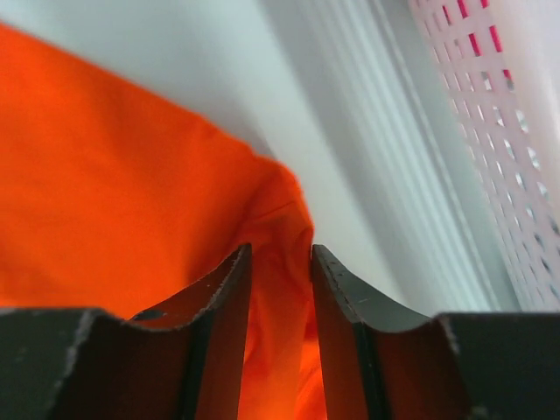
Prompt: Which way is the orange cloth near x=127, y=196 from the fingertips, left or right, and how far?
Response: 7.1 centimeters to the left

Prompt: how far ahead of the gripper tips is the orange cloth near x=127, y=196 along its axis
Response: 2.4 centimeters

